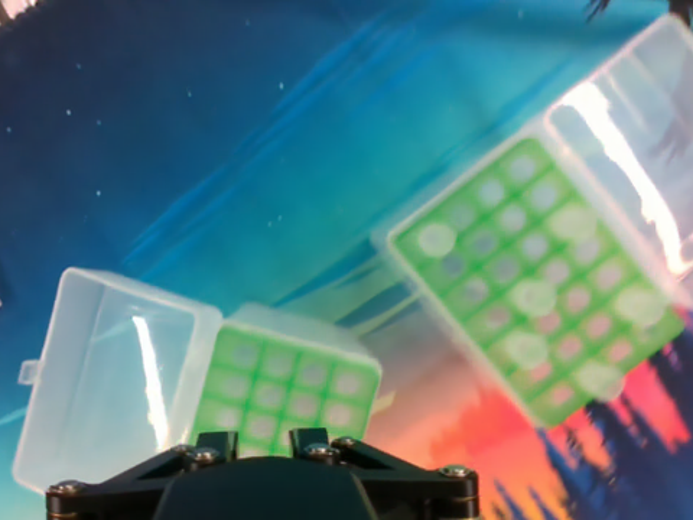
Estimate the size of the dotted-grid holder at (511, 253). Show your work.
Physical size ≈ 12.2 cm
Edge pixels: (456, 186), (621, 389)
Size in pixels = sqrt((621 - 456)^2 + (389 - 186)^2) = 262 px
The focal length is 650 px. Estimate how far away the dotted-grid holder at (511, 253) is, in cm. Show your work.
Distance = focal length * physical size / size in pixels = 650 * 12.2 / 262 = 30.3 cm
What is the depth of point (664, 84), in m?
0.43
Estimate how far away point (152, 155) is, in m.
0.45
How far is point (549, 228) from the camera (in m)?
0.31
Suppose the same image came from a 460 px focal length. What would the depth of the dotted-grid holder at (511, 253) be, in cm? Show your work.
Distance = focal length * physical size / size in pixels = 460 * 12.2 / 262 = 21.4 cm
